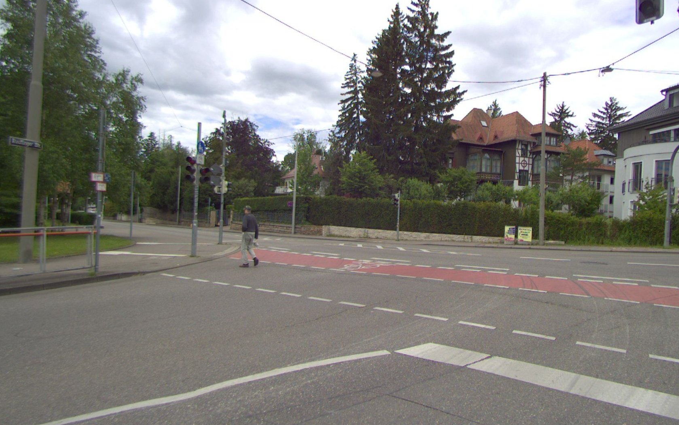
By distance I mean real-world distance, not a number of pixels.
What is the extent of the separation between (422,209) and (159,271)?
2132cm

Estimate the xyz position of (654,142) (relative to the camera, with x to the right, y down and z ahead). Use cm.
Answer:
(2487, -533, 3029)

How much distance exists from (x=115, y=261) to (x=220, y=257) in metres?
2.87

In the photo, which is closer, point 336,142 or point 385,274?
point 385,274

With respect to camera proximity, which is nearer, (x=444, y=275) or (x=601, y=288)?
(x=601, y=288)

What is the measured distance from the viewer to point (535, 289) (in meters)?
7.48

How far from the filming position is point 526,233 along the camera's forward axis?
2387 cm

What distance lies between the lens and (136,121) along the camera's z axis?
2191 centimetres

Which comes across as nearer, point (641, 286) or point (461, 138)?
point (641, 286)

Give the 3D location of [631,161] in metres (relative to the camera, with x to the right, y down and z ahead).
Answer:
(24.67, -4.12, 32.48)

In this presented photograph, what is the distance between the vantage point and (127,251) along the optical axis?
44.0ft

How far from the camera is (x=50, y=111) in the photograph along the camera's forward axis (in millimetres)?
17993

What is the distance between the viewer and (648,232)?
22.6 meters

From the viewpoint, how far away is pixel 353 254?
13.9m

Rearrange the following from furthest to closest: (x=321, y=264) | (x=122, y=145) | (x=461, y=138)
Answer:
(x=461, y=138) → (x=122, y=145) → (x=321, y=264)

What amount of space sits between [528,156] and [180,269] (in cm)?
4978

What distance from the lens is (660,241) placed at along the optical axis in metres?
21.3

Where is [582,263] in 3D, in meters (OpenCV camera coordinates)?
(7.23, 1.45, 11.52)

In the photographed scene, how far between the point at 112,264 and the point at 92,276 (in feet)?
4.40

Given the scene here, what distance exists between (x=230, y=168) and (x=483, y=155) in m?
34.3

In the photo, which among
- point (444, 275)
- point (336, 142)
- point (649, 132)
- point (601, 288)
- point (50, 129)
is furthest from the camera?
point (336, 142)

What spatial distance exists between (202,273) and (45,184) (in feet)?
40.2

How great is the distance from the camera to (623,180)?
33.1 metres
